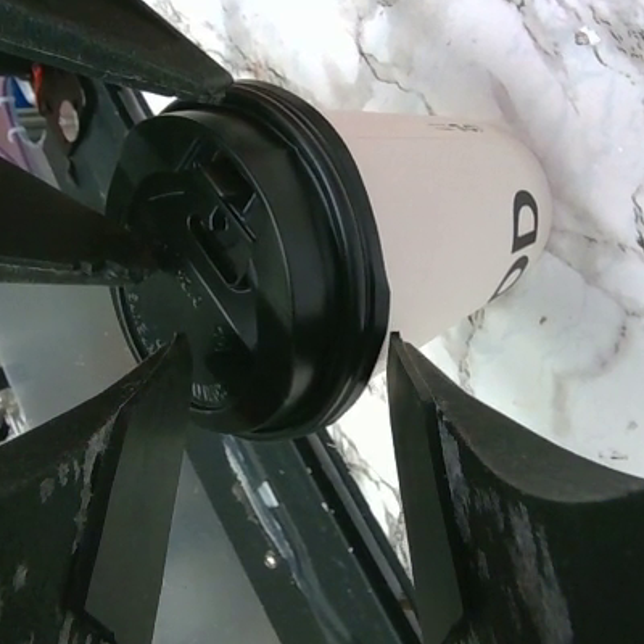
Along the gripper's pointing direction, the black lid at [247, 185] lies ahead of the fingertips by 2.0 cm.
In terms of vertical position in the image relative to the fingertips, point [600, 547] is further down.
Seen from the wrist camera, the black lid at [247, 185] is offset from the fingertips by 0.8 cm left.
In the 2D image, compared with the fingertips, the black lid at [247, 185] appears higher.
